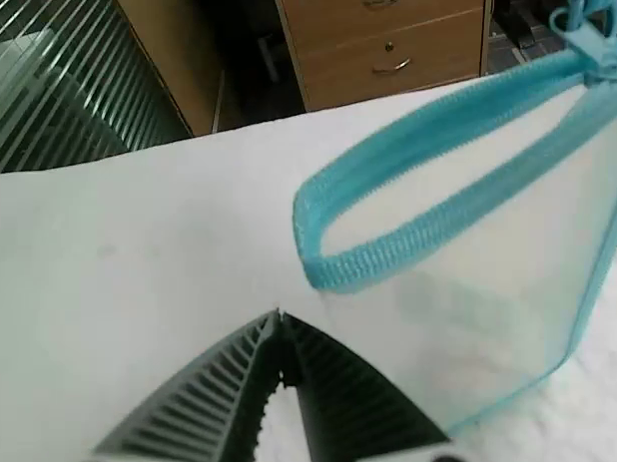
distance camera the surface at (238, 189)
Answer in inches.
18.0

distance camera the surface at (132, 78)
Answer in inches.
41.3

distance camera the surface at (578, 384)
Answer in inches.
10.5

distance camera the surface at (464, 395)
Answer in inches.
11.0

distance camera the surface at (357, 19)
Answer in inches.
47.0

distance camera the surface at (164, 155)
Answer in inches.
20.7

